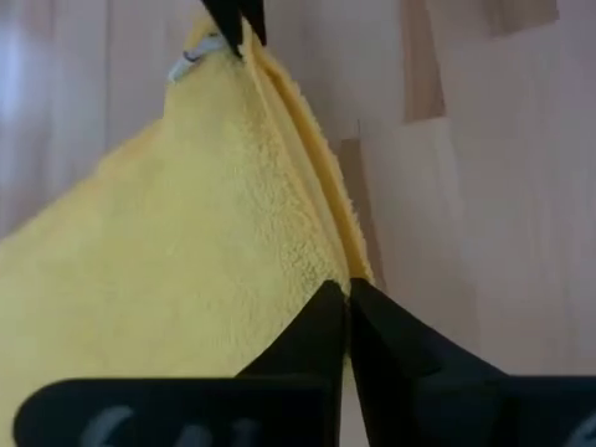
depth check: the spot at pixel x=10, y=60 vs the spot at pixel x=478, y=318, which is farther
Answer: The spot at pixel x=10, y=60 is more distant.
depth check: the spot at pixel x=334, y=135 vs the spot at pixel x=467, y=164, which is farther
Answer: The spot at pixel x=334, y=135 is more distant.
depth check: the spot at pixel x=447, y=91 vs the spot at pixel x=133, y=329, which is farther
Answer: The spot at pixel x=133, y=329 is more distant.
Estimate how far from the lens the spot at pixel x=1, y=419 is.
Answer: Close to 22.4 cm.
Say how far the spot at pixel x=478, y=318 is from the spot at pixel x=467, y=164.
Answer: Estimated: 5.9 cm.
